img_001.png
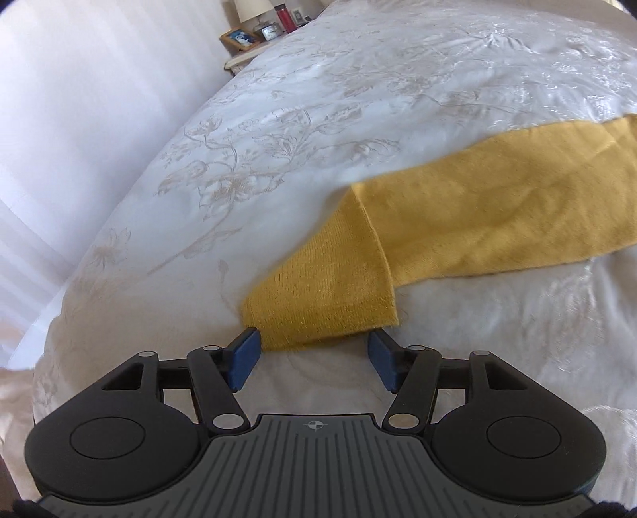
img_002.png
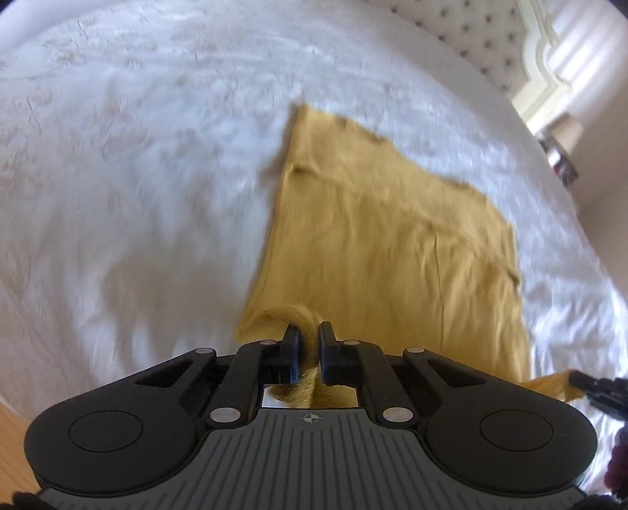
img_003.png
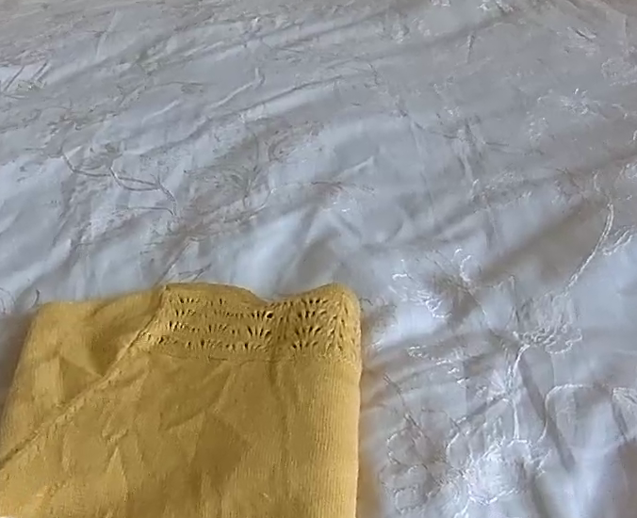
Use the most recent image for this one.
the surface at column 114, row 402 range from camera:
37 centimeters.
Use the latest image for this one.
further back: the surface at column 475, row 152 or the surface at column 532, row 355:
The surface at column 475, row 152.
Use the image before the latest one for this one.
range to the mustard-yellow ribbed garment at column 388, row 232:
31 centimeters.
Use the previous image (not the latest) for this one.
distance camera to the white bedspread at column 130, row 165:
23 centimeters.
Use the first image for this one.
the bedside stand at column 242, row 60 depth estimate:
122 centimeters.
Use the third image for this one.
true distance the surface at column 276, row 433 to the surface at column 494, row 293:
18 centimeters.
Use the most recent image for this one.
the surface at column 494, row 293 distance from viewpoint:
44 centimeters.
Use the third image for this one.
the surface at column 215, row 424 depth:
35 centimeters.
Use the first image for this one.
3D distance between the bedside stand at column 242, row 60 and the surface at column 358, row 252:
154 centimeters.
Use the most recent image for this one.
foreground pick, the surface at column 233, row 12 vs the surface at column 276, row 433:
The surface at column 276, row 433.
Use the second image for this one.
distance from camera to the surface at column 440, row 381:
7 centimeters.
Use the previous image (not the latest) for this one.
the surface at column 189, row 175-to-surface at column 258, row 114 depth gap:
8 centimeters.
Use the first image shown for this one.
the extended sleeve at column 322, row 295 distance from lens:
16 centimeters.
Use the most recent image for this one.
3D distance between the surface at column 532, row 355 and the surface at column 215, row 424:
19 centimeters.
